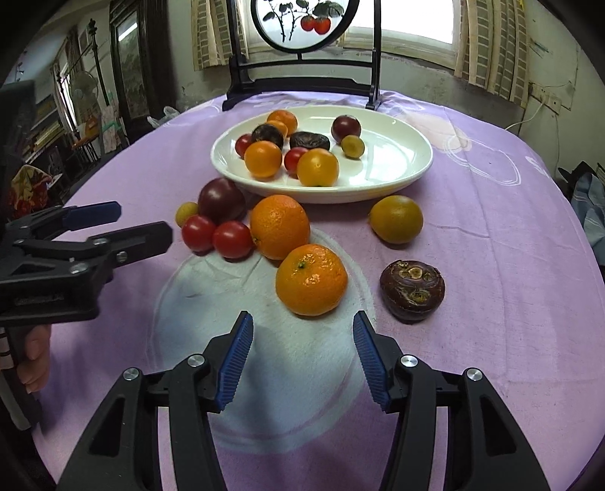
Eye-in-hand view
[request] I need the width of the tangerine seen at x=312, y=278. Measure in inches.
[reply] 1.6
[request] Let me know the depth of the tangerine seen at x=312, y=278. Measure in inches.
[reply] 4.9
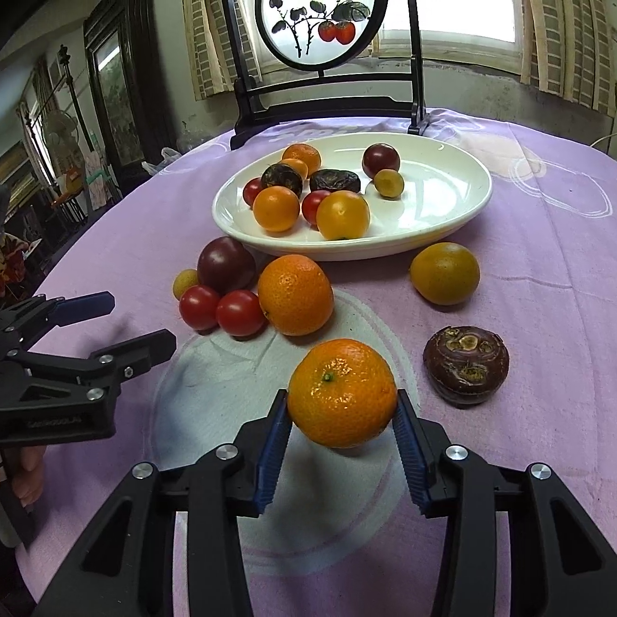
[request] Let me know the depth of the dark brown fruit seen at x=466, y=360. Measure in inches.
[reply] 4.8
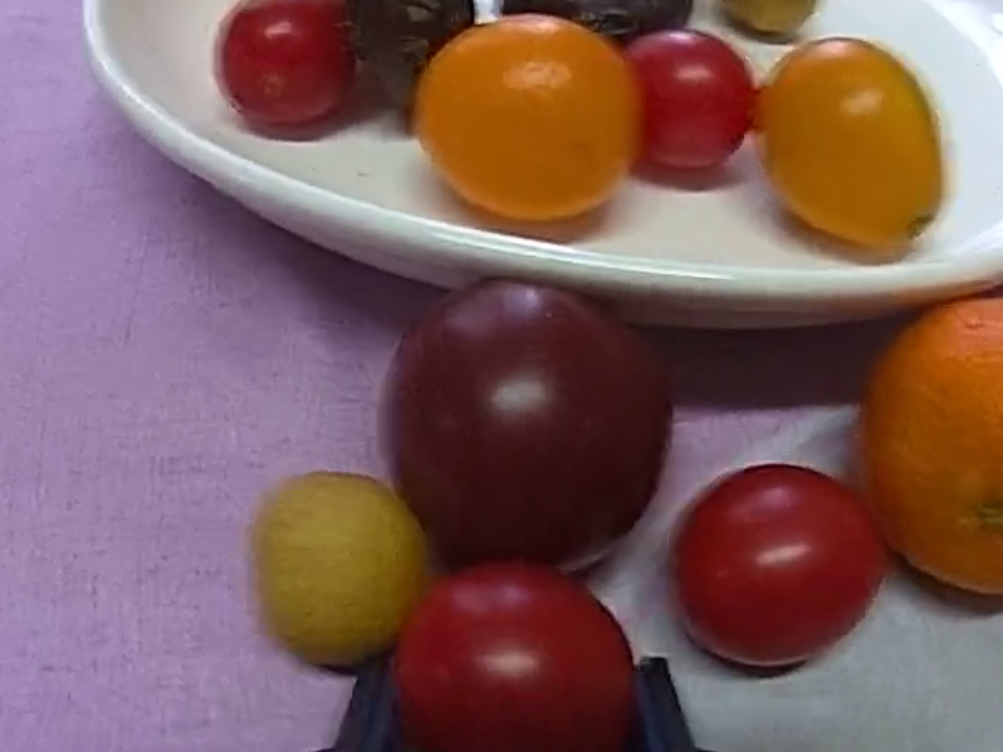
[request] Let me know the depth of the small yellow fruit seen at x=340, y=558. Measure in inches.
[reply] 4.6
